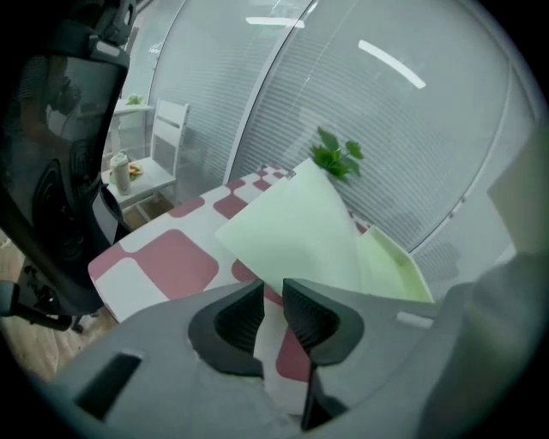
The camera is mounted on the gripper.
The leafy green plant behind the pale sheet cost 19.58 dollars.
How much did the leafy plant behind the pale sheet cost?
19.58 dollars

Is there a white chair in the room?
Yes, there is.

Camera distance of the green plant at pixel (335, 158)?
36.7 cm.

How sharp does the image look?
Rather soft and slightly blurry

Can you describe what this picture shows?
A gripper with dark fingers reaches toward a pale sheet on a pink-and-white checkered surface, with a green plant, a white chair and glass partitions with blinds behind it.

